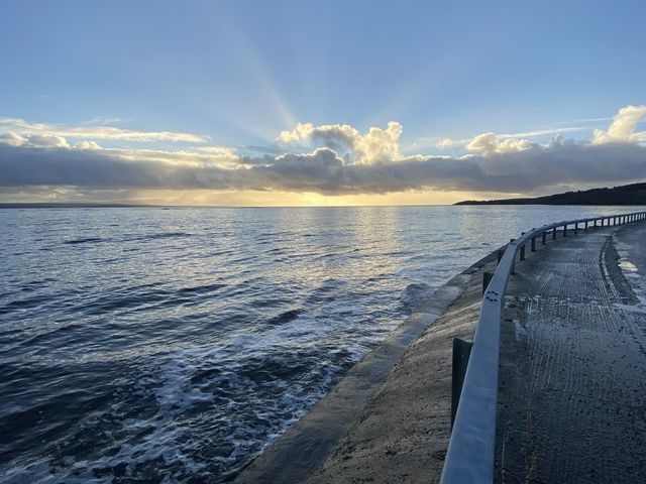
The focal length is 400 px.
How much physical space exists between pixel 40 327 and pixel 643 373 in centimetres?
1346

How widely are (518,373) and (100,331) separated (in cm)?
1053

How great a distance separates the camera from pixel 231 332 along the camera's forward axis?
10477 mm

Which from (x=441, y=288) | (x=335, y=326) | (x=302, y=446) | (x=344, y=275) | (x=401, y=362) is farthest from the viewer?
(x=344, y=275)

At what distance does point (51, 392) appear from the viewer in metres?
7.10

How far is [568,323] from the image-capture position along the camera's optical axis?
6.35m

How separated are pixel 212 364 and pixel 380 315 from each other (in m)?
5.54

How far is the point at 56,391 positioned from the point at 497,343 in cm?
769

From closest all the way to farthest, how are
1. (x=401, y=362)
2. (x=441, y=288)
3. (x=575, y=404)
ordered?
(x=575, y=404)
(x=401, y=362)
(x=441, y=288)

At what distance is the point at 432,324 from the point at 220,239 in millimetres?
37262

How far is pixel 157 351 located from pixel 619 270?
1268cm

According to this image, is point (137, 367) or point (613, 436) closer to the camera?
point (613, 436)

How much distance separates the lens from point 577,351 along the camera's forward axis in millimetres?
5117

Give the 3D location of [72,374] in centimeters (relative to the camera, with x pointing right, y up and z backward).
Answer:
(-502, -266, -793)

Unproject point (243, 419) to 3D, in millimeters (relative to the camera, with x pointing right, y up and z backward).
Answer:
(-1185, -2665, -5922)

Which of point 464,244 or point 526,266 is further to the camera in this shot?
point 464,244

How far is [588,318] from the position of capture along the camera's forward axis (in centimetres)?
664

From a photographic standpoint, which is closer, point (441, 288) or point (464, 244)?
point (441, 288)

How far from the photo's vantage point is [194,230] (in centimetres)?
6131

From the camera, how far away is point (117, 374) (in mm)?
7855

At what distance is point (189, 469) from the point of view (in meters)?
4.83

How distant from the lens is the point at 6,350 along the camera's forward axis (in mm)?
9406

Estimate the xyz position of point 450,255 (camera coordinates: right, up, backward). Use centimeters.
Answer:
(859, -92, -2664)
